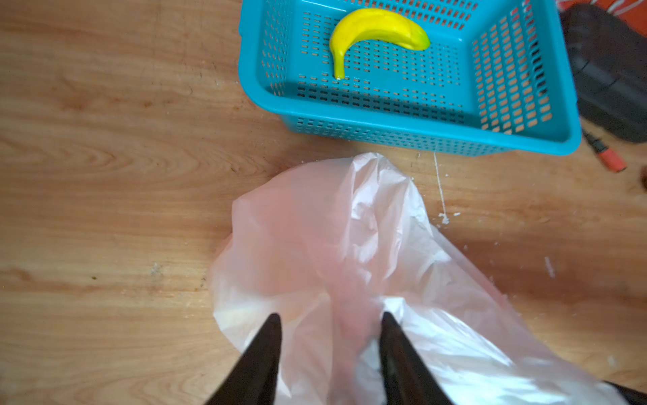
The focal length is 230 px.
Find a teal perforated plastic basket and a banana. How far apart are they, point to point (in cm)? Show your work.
Teal perforated plastic basket: pixel (477, 96), depth ~ 34.6 cm
Banana: pixel (365, 24), depth ~ 30.5 cm
Offset across the image ~ 19.3 cm
Depth offset = 34.6 - 30.5 = 4.1 cm
Straight-line distance = sqrt(offset across the image**2 + depth offset**2) = sqrt(19.3**2 + 4.1**2) = 19.7 cm
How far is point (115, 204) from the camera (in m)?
0.237
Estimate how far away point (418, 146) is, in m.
0.298
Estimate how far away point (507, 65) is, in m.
0.310
